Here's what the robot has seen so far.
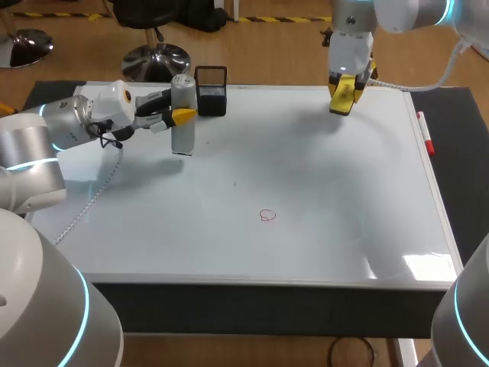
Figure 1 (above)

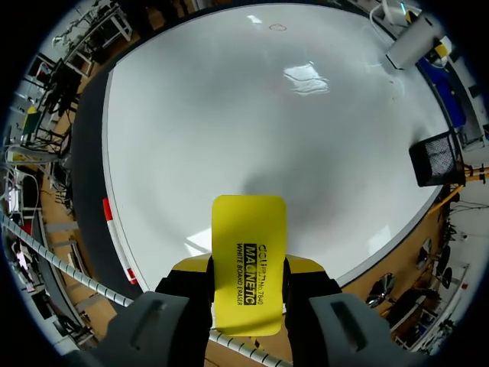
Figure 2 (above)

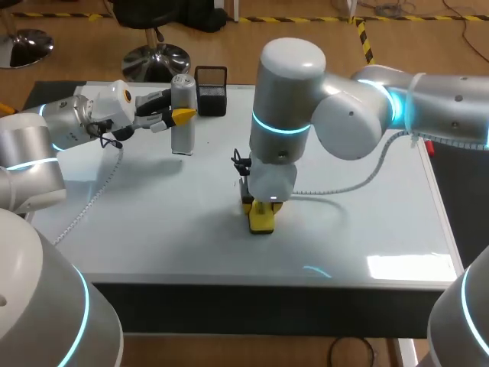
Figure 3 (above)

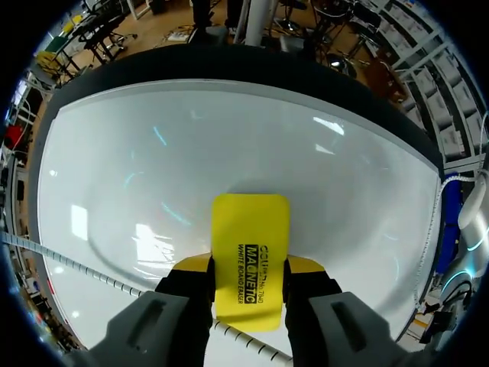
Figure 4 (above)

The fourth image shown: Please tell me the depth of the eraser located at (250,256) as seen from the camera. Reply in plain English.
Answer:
Looks like 9.3 centimetres.
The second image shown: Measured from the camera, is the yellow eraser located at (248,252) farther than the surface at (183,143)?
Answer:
No.
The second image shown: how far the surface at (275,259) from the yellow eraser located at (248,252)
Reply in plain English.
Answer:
I'd say 1.8 centimetres.
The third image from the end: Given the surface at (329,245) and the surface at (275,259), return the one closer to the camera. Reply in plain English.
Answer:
The surface at (275,259) is nearer the lens.
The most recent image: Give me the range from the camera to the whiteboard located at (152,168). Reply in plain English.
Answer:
Looks like 12.0 centimetres.
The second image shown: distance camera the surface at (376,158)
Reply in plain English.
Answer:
Looks like 17.0 centimetres.
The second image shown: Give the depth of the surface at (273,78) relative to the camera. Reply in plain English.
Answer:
Estimated at 18.2 centimetres.
